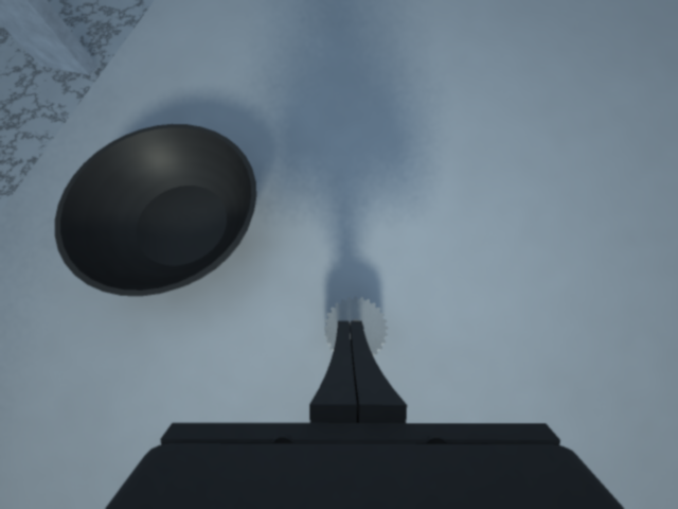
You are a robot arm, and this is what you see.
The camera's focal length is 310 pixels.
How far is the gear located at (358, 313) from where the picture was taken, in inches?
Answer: 6.3in
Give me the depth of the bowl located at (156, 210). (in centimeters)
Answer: 19.6cm
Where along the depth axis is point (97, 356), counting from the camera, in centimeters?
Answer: 16.8cm
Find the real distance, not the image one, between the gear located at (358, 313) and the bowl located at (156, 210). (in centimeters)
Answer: 14.4cm
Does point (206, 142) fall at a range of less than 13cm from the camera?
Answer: No
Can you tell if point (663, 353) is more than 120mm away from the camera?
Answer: Yes
